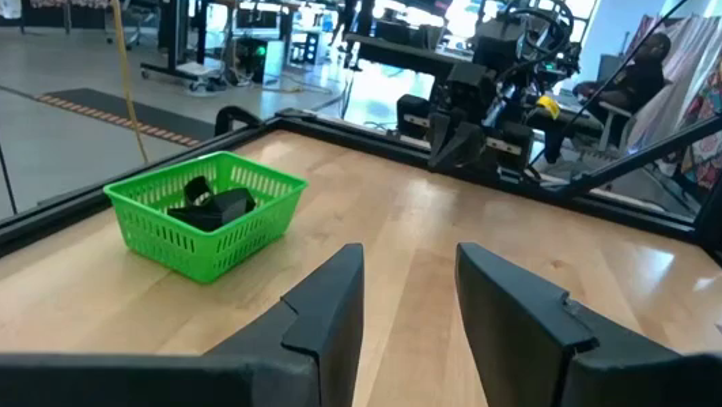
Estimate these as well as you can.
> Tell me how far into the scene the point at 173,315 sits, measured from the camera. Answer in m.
0.344 metres
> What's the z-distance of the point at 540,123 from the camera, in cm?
61.1 centimetres
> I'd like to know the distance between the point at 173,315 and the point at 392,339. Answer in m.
0.175 metres
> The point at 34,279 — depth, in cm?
34.7 centimetres
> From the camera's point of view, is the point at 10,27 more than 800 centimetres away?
No
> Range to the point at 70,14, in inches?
170.1 inches
